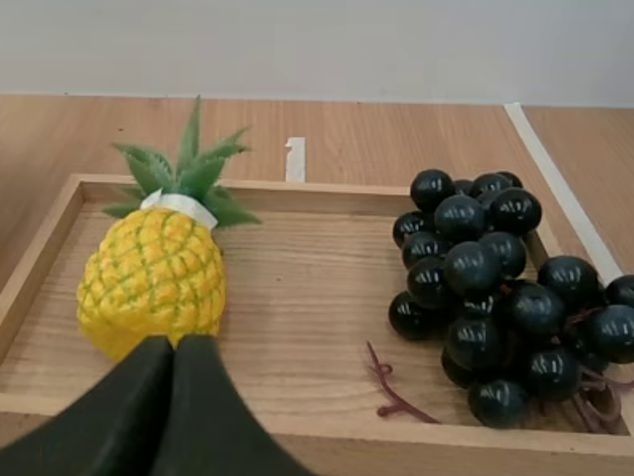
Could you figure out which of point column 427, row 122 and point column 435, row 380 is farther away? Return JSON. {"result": "point column 427, row 122"}
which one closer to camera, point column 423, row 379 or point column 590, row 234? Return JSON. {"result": "point column 423, row 379"}
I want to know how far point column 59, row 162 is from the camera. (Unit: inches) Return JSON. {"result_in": 15.7}
